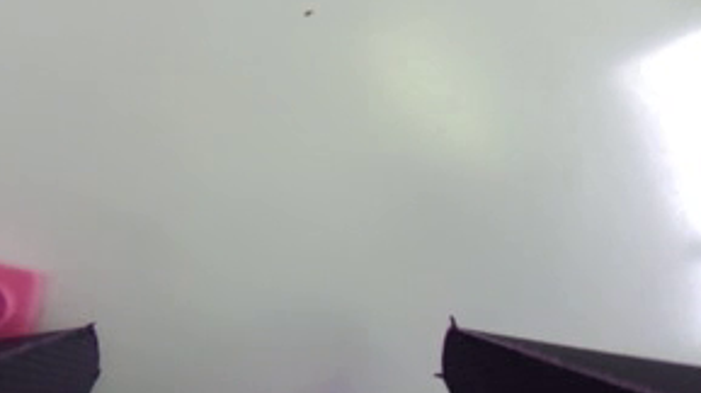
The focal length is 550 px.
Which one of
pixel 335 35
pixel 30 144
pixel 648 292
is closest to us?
pixel 30 144

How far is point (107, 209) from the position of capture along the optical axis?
11.4 centimetres

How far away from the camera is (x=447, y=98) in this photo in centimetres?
15.3

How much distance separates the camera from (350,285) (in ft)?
0.441

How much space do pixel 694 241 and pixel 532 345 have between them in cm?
16.0

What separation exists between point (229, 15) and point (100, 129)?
4.3 cm

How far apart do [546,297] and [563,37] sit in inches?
3.46

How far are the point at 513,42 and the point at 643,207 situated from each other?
7.9 centimetres

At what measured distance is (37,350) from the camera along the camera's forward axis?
7.7 centimetres

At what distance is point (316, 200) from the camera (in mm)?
134

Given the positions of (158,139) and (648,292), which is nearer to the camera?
(158,139)

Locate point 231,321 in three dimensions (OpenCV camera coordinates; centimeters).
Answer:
(-2.7, 2.9, 12.2)

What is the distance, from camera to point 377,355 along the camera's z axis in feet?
0.443

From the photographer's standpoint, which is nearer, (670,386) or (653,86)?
(670,386)

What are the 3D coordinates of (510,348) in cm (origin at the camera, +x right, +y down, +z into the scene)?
(2.7, 2.5, 8.7)

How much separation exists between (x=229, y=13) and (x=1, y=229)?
76 mm

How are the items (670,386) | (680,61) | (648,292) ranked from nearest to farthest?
1. (670,386)
2. (648,292)
3. (680,61)

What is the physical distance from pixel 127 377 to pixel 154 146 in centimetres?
5.3

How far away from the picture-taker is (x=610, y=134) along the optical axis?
18.1 cm

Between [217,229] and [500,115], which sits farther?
[500,115]

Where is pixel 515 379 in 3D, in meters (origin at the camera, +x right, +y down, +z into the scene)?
(0.028, 0.029, 0.084)

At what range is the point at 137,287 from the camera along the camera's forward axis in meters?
0.114

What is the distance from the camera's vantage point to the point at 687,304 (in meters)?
0.193
